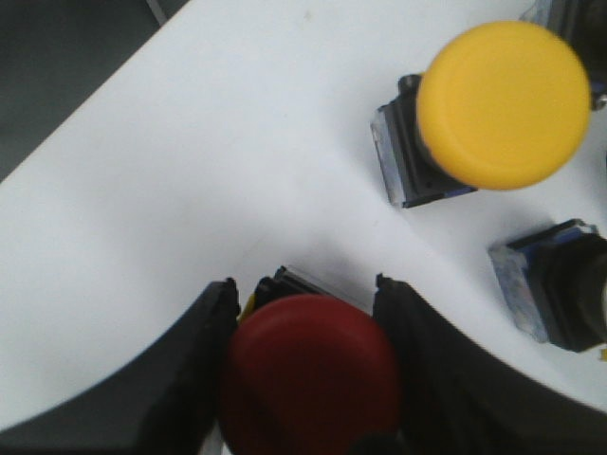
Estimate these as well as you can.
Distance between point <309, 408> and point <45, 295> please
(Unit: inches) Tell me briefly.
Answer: Best guess: 4.8 inches.
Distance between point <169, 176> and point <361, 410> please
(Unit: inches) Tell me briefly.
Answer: Best guess: 4.5 inches.
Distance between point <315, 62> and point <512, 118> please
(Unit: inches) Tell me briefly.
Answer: Best guess: 3.7 inches.
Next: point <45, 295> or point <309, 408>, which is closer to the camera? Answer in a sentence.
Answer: It looks like point <309, 408> is nearer.
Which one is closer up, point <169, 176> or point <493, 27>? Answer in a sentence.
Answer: It's point <493, 27>.
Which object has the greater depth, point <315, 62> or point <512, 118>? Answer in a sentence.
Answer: The more distant is point <315, 62>.
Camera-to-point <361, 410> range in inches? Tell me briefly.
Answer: About 3.7 inches from the camera.
